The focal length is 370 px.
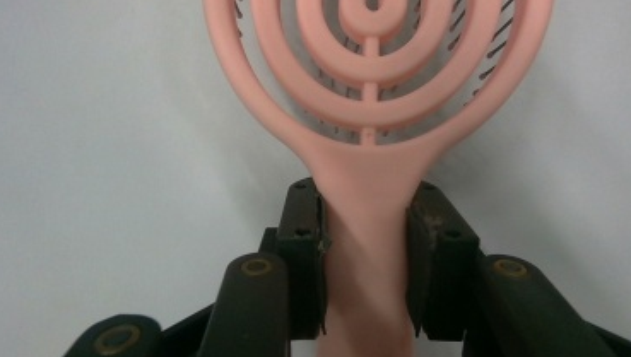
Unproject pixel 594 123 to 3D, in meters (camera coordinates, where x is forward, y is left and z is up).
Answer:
(0.119, -0.091, 0.018)

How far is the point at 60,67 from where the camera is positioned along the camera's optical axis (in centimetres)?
12.6

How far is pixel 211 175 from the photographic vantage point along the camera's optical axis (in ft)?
0.393

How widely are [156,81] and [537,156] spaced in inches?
4.99

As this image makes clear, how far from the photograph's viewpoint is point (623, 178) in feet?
0.380

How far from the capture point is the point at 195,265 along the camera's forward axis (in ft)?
0.381

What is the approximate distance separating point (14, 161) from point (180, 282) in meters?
0.068

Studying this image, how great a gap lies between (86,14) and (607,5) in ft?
0.579

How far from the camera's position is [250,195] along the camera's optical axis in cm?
11.8

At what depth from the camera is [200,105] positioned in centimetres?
12.3

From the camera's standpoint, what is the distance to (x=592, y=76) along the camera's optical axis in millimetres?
121

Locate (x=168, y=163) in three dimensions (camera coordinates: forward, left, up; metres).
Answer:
(0.121, 0.047, 0.005)

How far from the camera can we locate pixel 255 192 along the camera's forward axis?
11.9 centimetres

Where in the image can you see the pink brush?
(373, 87)
